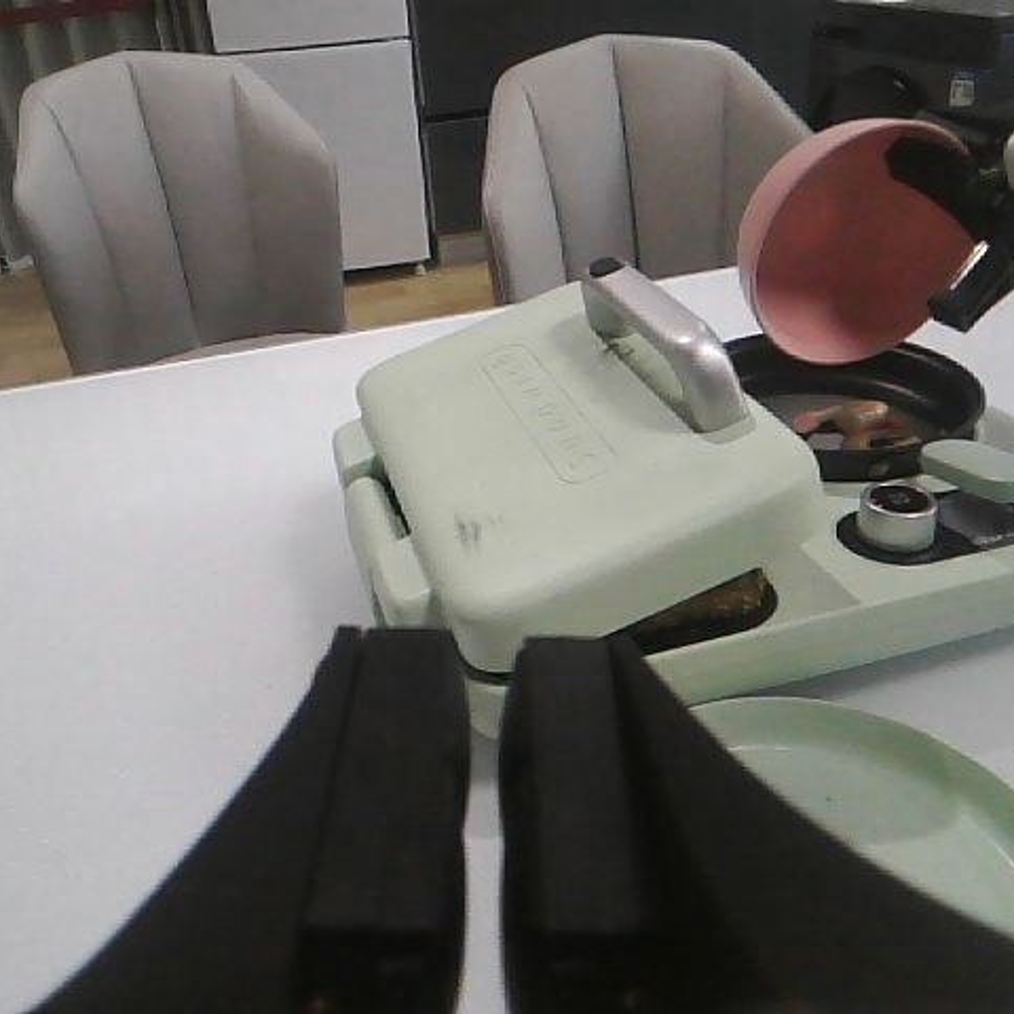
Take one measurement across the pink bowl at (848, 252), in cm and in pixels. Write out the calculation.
Real size ≈ 12.5 cm
Edge pixels: (843, 123), (864, 355)
Size in the image = √((864 - 843)² + (355 - 123)²) = 233 px
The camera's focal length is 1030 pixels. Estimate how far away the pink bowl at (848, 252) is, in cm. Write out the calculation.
Depth = focal length × real size / size in the image = 1030 × 12.5 / 233 = 55.3 cm
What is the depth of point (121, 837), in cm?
43.4
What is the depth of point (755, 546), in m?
0.412
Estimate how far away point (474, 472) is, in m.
0.477
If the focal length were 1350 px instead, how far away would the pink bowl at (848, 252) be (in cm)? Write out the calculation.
Depth = focal length × real size / size in the image = 1350 × 12.5 / 233 = 72.4 cm
